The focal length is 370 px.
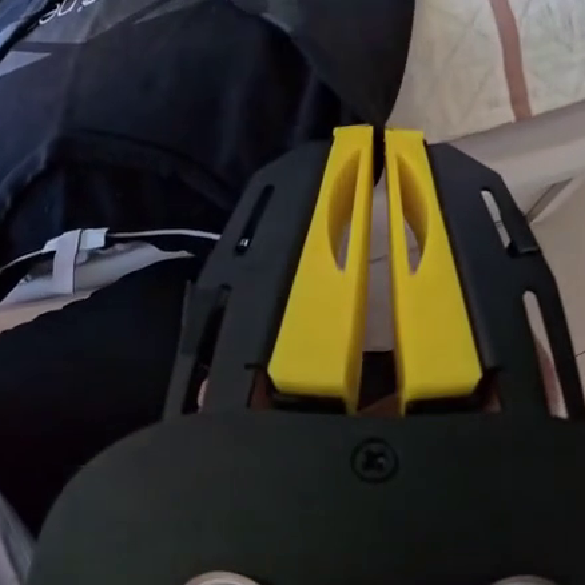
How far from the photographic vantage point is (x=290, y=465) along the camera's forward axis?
0.182 ft

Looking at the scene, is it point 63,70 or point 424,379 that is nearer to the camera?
point 424,379

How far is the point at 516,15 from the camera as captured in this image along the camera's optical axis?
5.99 inches

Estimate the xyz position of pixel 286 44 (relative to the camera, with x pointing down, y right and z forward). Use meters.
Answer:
(-0.142, -0.010, 0.187)

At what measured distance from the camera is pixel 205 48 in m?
0.199

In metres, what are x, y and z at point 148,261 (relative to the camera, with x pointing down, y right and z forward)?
(-0.020, -0.116, 0.298)

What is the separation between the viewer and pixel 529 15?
0.492ft

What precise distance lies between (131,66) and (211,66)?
6.2cm

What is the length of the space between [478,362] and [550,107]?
0.218 metres

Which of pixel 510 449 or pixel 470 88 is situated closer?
pixel 510 449

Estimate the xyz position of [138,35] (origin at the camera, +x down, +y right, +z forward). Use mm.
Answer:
(-165, -119, 212)

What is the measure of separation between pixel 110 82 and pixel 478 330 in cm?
26.2

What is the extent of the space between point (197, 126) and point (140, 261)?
0.427 feet

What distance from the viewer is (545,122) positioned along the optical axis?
0.225m

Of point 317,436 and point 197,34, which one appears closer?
point 317,436

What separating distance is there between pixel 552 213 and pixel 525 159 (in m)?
0.601

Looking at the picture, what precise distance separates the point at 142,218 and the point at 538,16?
0.973 feet

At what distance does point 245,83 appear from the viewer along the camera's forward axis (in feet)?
0.653

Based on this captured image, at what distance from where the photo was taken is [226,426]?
0.199 ft

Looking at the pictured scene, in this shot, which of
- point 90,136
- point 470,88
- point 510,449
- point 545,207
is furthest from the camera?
point 545,207

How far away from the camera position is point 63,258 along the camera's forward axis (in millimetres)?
246

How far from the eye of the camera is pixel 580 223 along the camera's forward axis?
67.3 centimetres

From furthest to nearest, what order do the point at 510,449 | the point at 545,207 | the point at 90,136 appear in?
1. the point at 545,207
2. the point at 90,136
3. the point at 510,449
